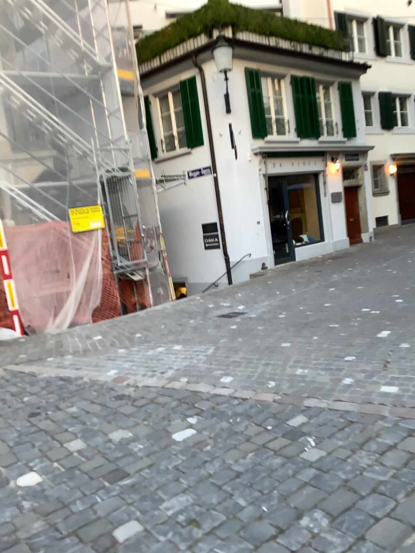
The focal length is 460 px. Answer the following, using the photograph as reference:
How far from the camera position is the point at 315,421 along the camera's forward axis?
3090 mm

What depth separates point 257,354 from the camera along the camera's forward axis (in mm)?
4809

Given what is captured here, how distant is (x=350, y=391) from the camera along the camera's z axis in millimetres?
3490

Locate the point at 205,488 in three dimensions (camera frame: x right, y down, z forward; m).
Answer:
(-0.01, 1.17, 2.45)

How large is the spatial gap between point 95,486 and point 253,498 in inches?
37.0

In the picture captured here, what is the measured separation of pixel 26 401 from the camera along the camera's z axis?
4223 millimetres

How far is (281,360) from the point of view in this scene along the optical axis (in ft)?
14.7

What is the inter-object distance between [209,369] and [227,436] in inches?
59.8

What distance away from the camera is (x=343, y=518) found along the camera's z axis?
2061mm

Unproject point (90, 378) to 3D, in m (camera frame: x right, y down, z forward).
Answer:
(-1.20, 1.12, 4.73)

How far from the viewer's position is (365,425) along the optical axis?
2.92m

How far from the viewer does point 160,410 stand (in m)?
3.65

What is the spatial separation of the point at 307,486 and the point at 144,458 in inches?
41.9

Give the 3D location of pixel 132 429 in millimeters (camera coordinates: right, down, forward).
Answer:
(-549, 1172, 3352)

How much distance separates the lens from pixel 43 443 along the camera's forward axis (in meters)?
3.31
